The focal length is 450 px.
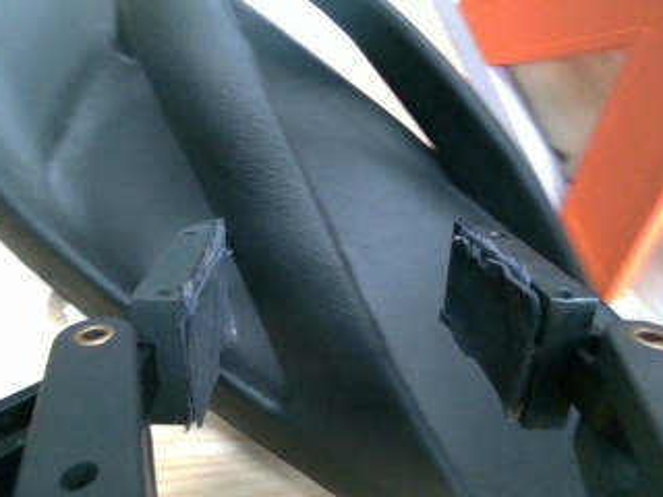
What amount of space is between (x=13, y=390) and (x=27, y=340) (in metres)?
0.013

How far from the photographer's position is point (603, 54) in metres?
0.157

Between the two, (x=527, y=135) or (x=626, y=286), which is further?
(x=527, y=135)

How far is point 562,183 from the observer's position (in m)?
0.189

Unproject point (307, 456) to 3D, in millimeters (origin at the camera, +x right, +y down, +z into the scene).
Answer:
(-6, 51, 110)

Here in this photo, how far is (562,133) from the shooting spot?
0.614 feet

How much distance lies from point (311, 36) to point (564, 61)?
0.323ft

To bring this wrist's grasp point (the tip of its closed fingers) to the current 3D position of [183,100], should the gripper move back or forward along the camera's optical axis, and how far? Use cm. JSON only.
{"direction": "back", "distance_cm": 2.3}

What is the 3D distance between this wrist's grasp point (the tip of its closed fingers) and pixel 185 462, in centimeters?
7.0

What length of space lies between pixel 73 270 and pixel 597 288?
0.557ft

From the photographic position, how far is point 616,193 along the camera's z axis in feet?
0.515

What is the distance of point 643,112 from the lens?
0.145 m

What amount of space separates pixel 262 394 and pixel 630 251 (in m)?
0.132

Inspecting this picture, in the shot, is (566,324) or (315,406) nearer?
(566,324)

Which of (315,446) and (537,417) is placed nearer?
(537,417)

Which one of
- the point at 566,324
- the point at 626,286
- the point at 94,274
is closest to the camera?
the point at 566,324

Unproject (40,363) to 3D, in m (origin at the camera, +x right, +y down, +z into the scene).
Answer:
(-0.080, 0.032, 0.116)

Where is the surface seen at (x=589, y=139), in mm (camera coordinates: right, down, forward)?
(89, -38, 162)

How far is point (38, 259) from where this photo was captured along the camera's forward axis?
99 millimetres

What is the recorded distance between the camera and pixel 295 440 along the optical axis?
10.9 cm

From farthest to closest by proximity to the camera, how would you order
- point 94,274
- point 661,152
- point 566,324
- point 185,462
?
point 661,152, point 185,462, point 94,274, point 566,324

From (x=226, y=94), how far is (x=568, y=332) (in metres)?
0.074

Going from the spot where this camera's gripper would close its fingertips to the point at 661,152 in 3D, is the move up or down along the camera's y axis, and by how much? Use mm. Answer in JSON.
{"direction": "up", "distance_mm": 31}

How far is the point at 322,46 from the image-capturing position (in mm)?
191

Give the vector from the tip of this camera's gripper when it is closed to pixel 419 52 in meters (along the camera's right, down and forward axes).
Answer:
(0.030, -0.070, 0.048)

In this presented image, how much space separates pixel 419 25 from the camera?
8.40 inches

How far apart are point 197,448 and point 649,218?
0.153m
